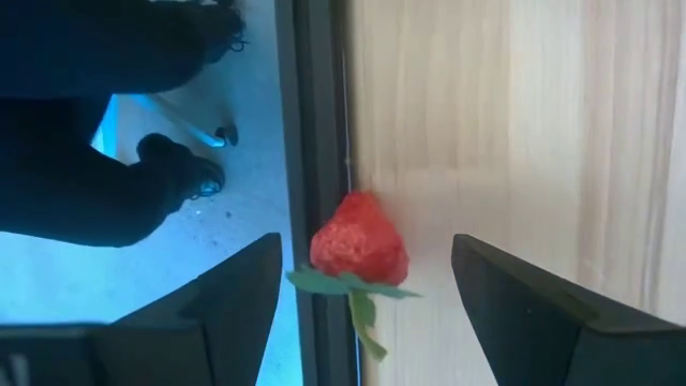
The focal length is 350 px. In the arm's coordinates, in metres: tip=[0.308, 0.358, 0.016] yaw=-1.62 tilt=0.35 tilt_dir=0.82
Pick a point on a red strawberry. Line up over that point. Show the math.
Red strawberry: pixel (356, 247)
Going straight down, the gripper lands at: (377, 252)
Gap right in the picture ≈ -0.006 m
Gap up in the picture ≈ 0.003 m
Picture right, in the arm's axes = (cos(yaw), sin(yaw)) = (cos(-1.62), sin(-1.62)) = (-0.049, -0.999)
Picture up, in the arm's axes = (-sin(yaw), cos(yaw)) = (0.999, -0.049)
Move = gap right × picture right + gap up × picture up = -0.006 × (-0.049, -0.999) + 0.003 × (0.999, -0.049) = (0.003, 0.006) m
Target = tip + move = (0.308, 0.358) + (0.003, 0.006) = (0.311, 0.364) m
Distance to move = √(0.003² + 0.006²) = 0.007 m
Lined up already (within 0.02 m)? 0.007 < 0.02, so yes
